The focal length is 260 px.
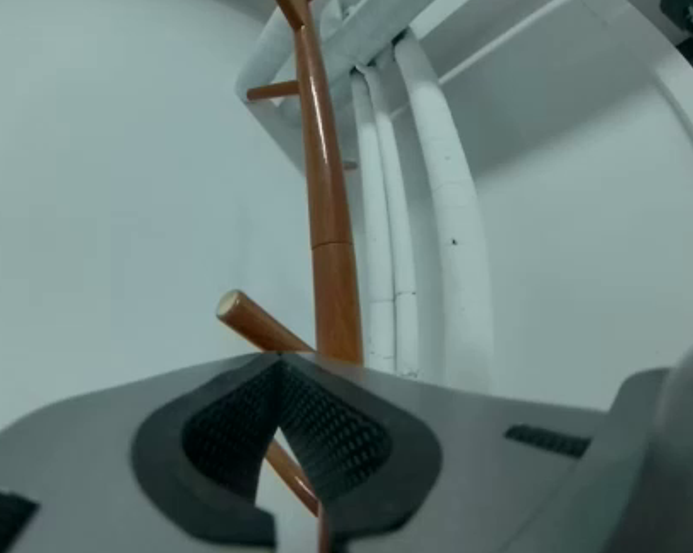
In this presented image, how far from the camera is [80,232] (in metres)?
0.369

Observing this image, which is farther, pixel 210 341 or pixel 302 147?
pixel 302 147

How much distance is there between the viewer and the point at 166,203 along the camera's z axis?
524mm

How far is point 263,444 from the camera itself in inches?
3.80

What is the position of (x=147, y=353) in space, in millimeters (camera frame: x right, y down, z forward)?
(-425, 191, 460)

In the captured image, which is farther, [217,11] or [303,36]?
[217,11]

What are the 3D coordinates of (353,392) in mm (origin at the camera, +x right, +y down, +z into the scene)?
(3, 39, 87)

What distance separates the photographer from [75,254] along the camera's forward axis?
0.359m

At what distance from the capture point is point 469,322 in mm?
434

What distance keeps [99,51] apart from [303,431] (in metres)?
1.080

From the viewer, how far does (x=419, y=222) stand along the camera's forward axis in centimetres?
76.3

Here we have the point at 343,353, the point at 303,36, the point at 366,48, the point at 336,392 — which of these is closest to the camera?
the point at 336,392

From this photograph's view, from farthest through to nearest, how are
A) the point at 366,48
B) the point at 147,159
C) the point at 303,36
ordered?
the point at 366,48 > the point at 147,159 > the point at 303,36

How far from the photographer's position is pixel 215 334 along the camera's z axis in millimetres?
586

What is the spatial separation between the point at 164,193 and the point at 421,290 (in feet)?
2.442

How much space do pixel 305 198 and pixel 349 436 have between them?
0.890 metres

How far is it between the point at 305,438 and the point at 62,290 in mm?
611

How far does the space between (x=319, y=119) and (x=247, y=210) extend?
0.572 m

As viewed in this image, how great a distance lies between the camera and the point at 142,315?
18.16 inches

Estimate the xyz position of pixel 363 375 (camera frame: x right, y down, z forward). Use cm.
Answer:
(0.7, 3.8, 10.2)

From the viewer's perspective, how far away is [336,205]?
0.610 ft

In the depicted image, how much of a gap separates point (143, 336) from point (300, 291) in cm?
46.5

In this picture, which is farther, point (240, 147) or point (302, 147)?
point (302, 147)
